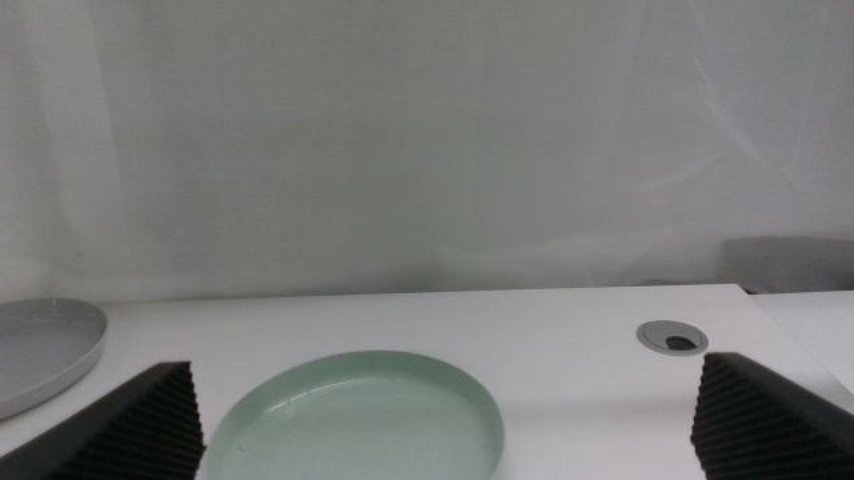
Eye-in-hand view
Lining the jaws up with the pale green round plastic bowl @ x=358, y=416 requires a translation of 2.2 in left and 7.6 in down.
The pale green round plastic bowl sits 16.7 in from the camera.
